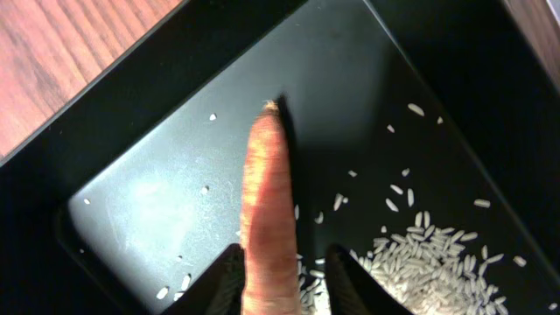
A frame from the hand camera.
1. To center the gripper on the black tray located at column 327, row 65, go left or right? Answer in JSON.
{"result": "right"}
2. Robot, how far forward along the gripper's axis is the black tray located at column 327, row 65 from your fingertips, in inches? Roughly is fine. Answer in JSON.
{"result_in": 2}
